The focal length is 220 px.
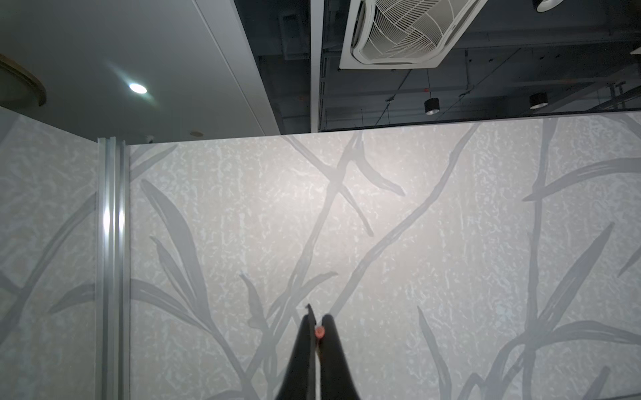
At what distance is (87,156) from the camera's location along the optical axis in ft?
1.29

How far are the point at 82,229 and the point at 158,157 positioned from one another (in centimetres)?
16.3

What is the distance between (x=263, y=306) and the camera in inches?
17.04

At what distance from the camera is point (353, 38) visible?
1.75m

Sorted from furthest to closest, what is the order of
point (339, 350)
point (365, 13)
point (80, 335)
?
point (365, 13) > point (80, 335) > point (339, 350)

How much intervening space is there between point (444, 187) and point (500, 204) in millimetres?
125

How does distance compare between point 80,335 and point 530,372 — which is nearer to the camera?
point 80,335

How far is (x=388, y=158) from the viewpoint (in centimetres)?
46.6

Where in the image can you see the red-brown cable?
(319,332)

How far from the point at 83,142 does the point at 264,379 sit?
20.09 inches

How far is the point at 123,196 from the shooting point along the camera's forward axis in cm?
42.0

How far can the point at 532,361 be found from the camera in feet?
1.47

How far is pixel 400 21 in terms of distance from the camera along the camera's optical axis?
62.86 inches

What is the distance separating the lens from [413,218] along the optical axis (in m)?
0.46

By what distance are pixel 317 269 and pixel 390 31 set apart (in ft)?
6.11

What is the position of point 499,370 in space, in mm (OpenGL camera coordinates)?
(357, -317, -444)

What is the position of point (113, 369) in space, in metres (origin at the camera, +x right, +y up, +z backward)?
(-0.347, -0.269, -0.377)

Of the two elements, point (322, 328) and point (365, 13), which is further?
point (365, 13)
